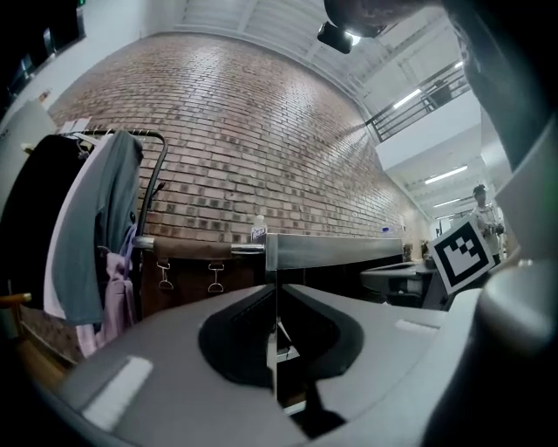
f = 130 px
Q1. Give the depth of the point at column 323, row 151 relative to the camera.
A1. Around 125 cm

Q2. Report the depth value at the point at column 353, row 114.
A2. Around 227 cm

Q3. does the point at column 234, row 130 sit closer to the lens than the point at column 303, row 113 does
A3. Yes

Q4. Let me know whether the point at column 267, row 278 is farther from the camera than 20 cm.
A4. Yes

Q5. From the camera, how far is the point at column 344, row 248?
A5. Around 36 cm

